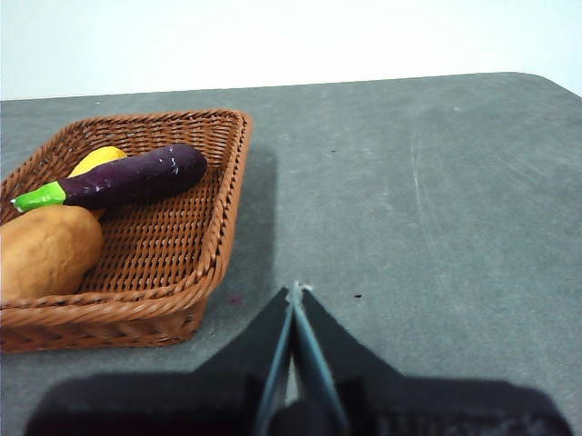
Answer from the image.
- Where would the potato @ (45,252) land, bottom or top, once the image is given a quarter-turn counterclockwise?
= bottom
- Sorting the potato @ (45,252) and the corn cob @ (98,161) by pixel row counted from the top, largest first, which ends up first in the list: the corn cob @ (98,161) or the potato @ (45,252)?
= the potato
- If the photo is trimmed a little at a time from the bottom, which of the eggplant @ (128,178) or the potato @ (45,252) gets cut off first?
= the potato
